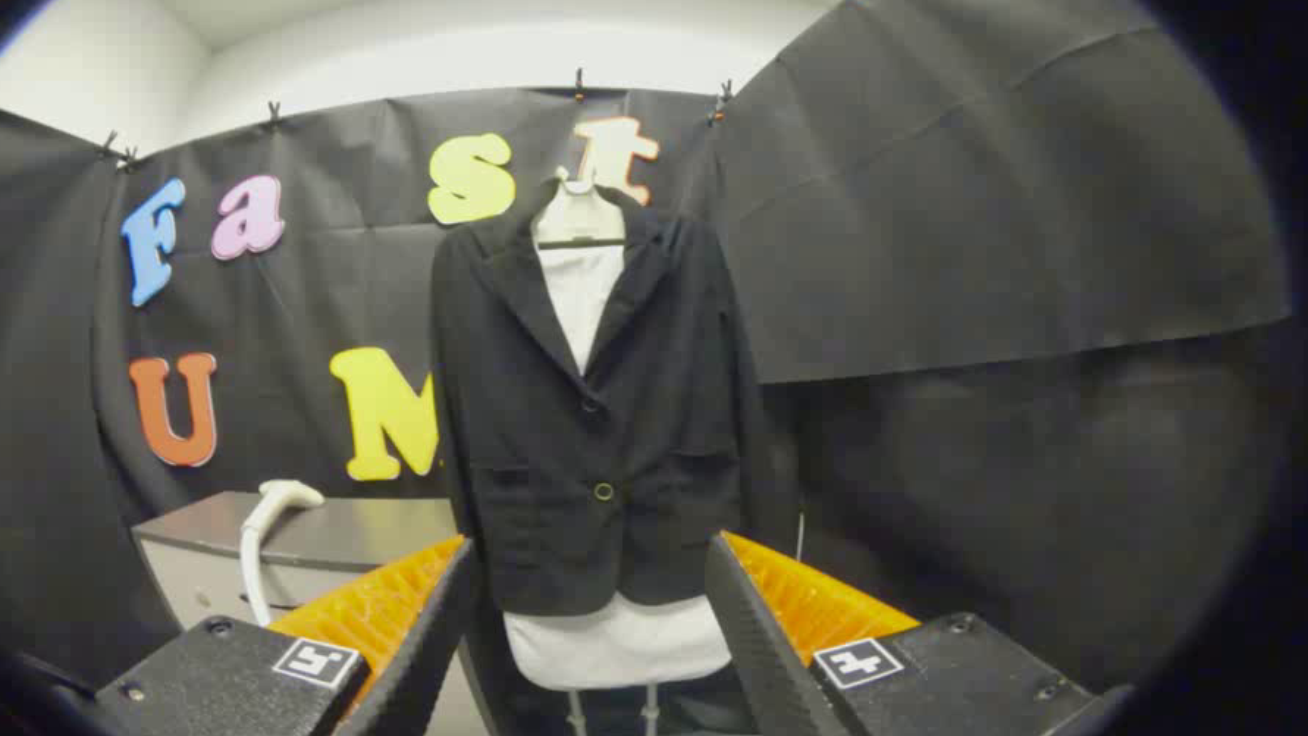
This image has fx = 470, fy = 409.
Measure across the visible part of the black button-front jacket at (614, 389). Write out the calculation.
Physical size ≈ 42.5 cm
Edges: (440, 441), (746, 351)
Size in the image = √((746 - 440)² + (441 - 351)²) = 319 px
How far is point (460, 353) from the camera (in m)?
0.57
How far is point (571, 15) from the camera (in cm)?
98.1
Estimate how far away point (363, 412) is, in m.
0.84
